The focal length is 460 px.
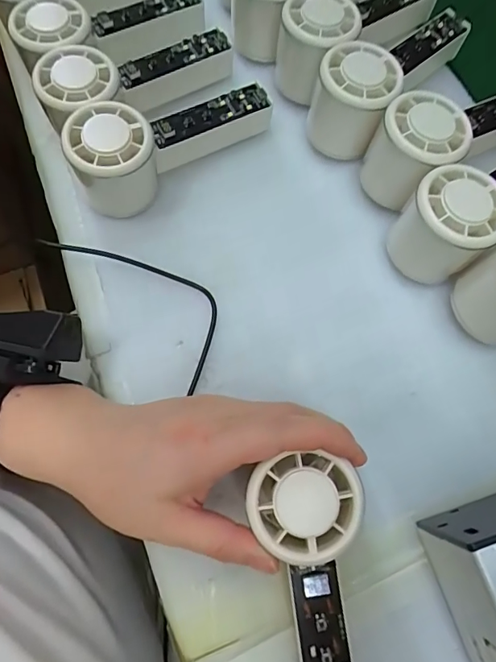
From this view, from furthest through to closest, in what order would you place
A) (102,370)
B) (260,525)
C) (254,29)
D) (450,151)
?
(254,29) > (102,370) > (450,151) > (260,525)

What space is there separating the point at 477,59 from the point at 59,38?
468 mm

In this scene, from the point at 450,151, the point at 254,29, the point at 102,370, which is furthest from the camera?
the point at 254,29

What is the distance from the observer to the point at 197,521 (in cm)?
22.5

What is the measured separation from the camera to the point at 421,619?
0.841ft

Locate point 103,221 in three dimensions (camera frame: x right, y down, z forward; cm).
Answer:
(-10.6, -8.0, 33.5)

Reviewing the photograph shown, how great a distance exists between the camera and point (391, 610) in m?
0.258

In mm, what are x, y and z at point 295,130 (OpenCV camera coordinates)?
(36, -155, 351)

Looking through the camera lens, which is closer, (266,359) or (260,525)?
(260,525)

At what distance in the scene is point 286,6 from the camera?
0.323 metres

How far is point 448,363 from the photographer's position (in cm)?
30.1

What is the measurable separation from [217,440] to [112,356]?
0.128 metres

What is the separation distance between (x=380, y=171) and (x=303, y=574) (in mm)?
255

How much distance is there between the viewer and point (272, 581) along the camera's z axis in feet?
0.857

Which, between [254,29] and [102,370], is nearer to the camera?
[102,370]

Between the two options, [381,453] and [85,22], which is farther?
[85,22]

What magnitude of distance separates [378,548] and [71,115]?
32.6 cm

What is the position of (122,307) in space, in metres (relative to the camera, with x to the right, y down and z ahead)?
(-0.087, -0.017, 0.318)

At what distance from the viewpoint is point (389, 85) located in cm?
29.9

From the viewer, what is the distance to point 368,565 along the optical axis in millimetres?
263

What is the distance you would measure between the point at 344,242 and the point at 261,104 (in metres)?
0.118

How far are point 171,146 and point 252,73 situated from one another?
0.428 feet

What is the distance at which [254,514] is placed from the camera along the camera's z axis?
222 mm
